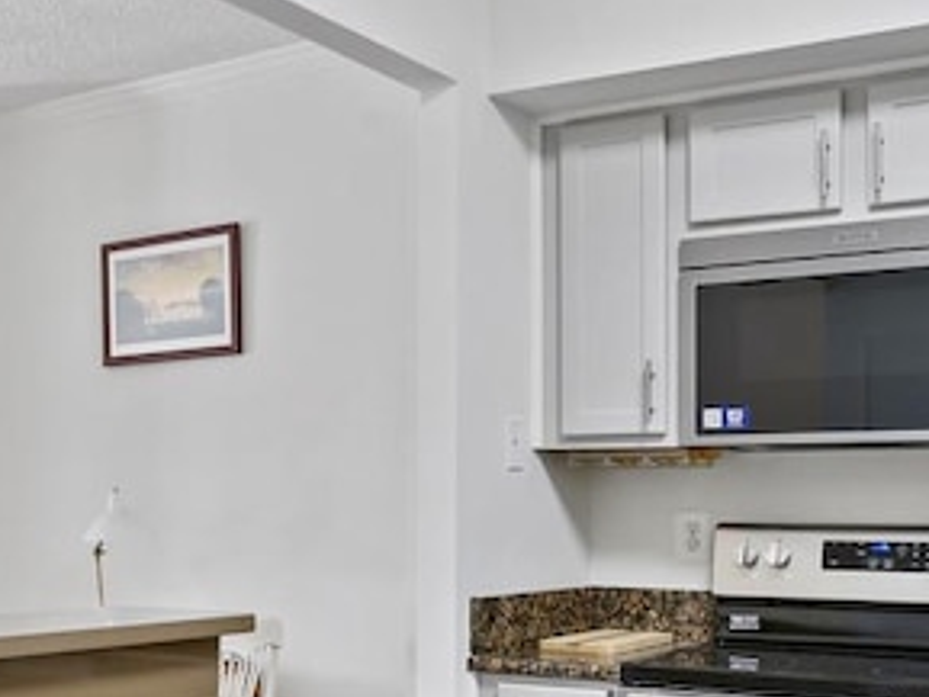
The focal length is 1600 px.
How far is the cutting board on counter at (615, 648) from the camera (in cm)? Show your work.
Edges: (538, 647), (674, 647)
Physical span ≈ 31.1 cm
Span in the image = 674 - 538 = 136 px
Depth = focal length × physical span / span in the image = 1600 × 31.1 / 136 = 365.9 cm
